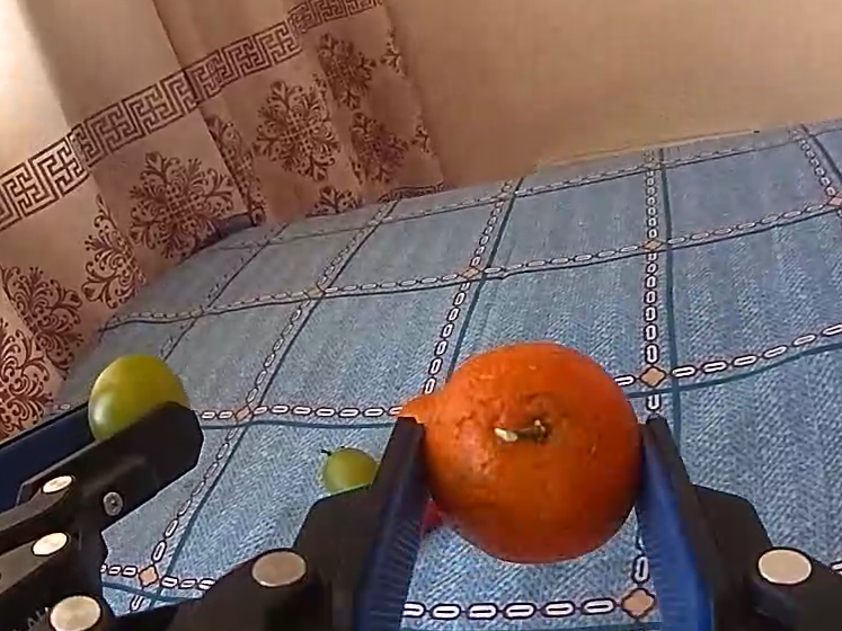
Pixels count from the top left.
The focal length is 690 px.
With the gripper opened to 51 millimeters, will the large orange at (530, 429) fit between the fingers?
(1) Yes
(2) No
1
